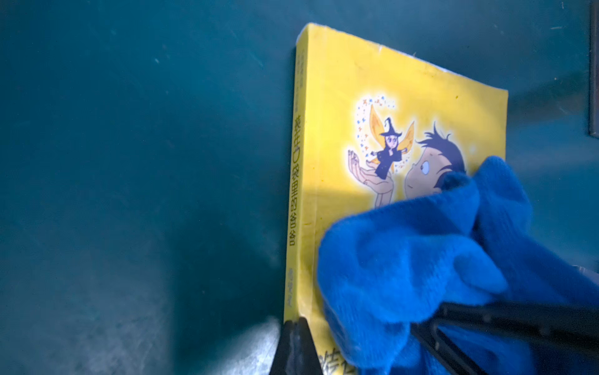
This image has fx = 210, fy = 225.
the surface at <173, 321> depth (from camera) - 8.7 cm.
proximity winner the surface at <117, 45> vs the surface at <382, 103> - The surface at <117, 45>.
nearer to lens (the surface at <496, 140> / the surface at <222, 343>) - The surface at <222, 343>.
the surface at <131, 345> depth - 8.2 cm.
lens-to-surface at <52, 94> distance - 7.3 cm.
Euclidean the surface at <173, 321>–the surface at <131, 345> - 1.6 cm.
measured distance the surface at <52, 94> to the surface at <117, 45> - 2.8 cm.
